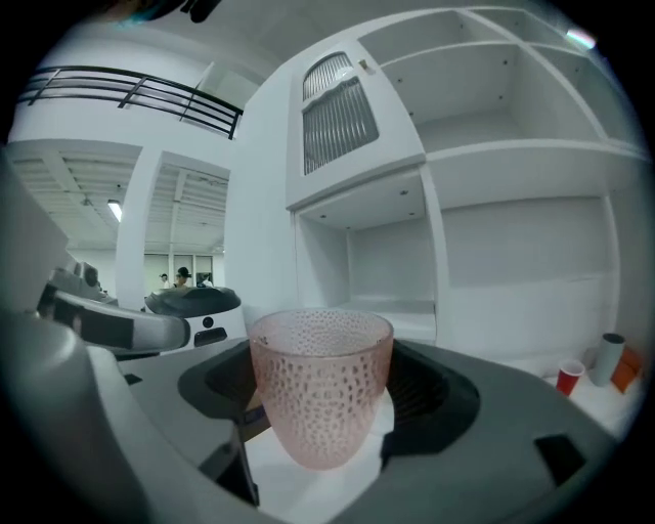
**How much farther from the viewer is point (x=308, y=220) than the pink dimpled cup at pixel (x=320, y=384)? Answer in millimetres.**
315

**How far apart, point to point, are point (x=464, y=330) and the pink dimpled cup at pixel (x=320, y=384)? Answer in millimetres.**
486

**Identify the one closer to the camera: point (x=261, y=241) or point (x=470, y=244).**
point (x=470, y=244)

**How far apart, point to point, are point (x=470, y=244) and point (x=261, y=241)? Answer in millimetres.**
980

